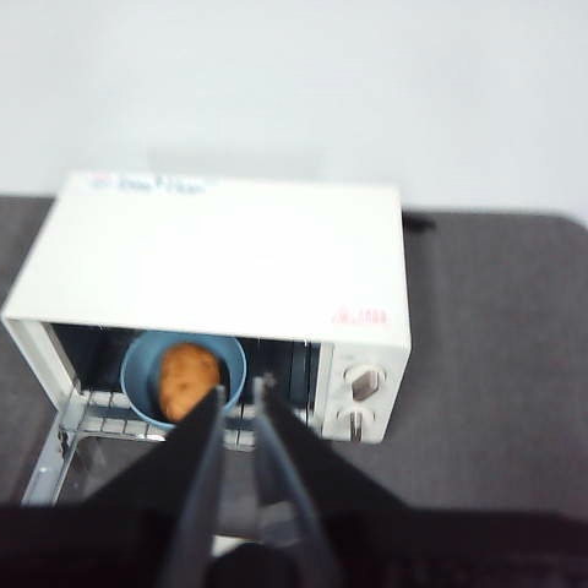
If the gripper were to line up with the bowl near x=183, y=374, would it shift left or right? Answer: left
Project the fingertip-to-bowl vector onto the approach axis: how long is it in cm? Answer: 33.3 cm
